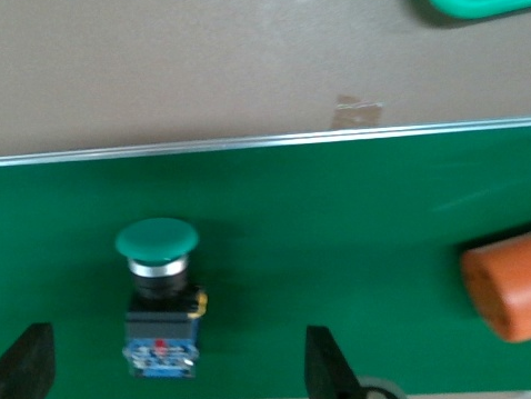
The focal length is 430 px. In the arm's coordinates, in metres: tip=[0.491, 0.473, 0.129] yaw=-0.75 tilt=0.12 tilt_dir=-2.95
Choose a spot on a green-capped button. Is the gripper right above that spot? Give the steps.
Green-capped button: pixel (156, 240)
Going straight down, the gripper lands at: (199, 266)
Offset right in the picture ~ -0.019 m
Offset up in the picture ~ 0.020 m
Picture right, in the arm's axes = (cos(yaw), sin(yaw)) = (cos(-0.75), sin(-0.75)) = (0.732, -0.682)
Picture up, in the arm's axes = (-sin(yaw), cos(yaw)) = (0.682, 0.732)
Move = offset right * picture right + offset up * picture up = -0.019 * (0.732, -0.682) + 0.020 * (0.682, 0.732) = (0.000, 0.028) m
New position = tip + move = (0.491, 0.473) + (0.000, 0.028) = (0.491, 0.501) m
Distance to move = sqrt(0.000**2 + 0.028**2) = 0.028 m
Lined up (within 0.02 m)? 0.028 >= 0.02, so no
